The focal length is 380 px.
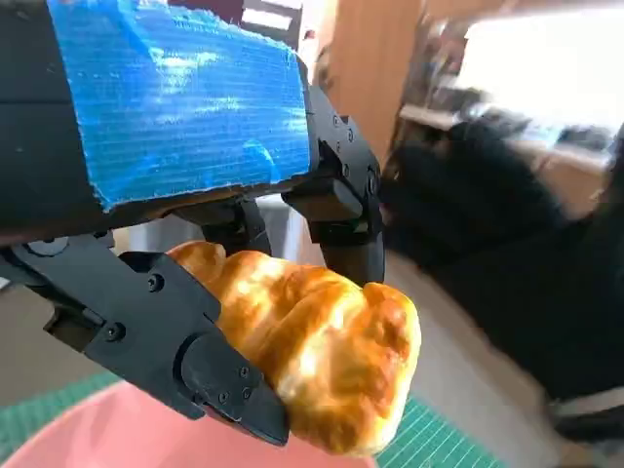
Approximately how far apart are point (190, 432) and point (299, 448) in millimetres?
78

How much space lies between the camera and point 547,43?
2091 millimetres

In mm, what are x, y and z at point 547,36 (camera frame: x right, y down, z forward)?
(1302, -1100, 2082)

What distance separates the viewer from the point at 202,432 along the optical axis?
0.891ft

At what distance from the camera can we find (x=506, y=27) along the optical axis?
220.5cm

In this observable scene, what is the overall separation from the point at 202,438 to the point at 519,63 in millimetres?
2576

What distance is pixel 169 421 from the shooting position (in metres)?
0.260

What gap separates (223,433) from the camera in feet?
0.906

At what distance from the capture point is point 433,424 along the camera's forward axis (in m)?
0.368

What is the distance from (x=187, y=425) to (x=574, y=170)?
91.20 inches

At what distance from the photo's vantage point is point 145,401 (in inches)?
9.86

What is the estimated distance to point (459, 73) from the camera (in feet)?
7.909

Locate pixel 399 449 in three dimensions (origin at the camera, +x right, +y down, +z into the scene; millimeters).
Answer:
(78, 188, 335)

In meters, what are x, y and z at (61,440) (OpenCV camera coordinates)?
(-0.136, 0.111, 0.207)

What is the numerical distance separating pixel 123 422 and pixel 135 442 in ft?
0.053

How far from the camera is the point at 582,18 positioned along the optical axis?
6.417ft
